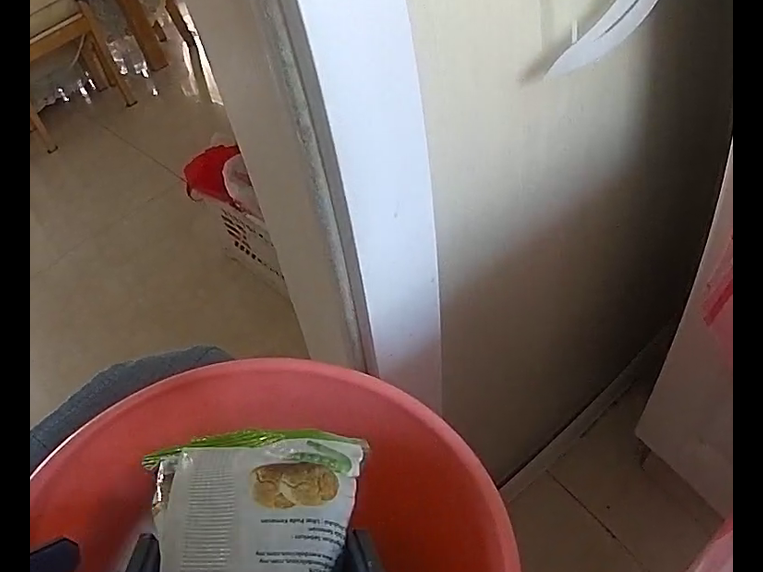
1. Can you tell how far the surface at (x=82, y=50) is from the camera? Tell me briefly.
Around 1922 mm.
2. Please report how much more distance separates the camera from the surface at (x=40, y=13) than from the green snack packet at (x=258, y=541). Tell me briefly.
About 1475 mm further away.
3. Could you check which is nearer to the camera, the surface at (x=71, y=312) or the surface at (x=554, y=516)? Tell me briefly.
Going with the surface at (x=554, y=516).
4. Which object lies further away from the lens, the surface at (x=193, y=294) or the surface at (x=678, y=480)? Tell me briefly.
the surface at (x=193, y=294)
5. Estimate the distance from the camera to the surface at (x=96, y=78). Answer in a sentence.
The surface at (x=96, y=78) sits about 2095 mm away.
